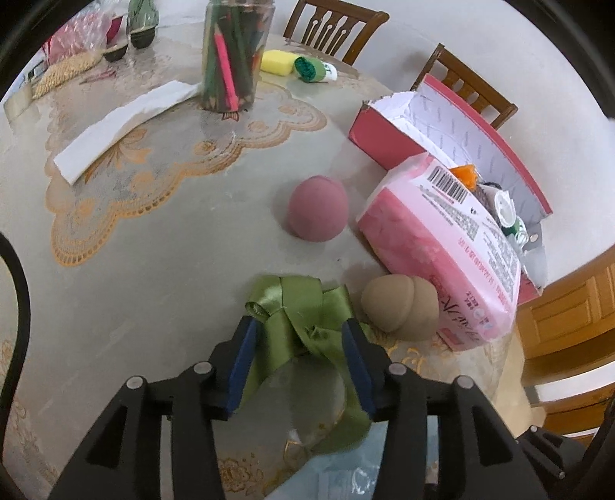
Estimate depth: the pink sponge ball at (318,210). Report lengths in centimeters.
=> The camera is 13.4 centimeters from the pink sponge ball at (318,210).
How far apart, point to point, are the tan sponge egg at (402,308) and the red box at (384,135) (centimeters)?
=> Looks like 16.5 centimeters.
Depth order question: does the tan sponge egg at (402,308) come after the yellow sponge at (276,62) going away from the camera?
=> No
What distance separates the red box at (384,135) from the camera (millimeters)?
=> It's roughly 191 millimeters from the lens.
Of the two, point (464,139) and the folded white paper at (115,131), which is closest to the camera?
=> Closer: the folded white paper at (115,131)
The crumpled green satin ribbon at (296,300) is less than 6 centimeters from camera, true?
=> No
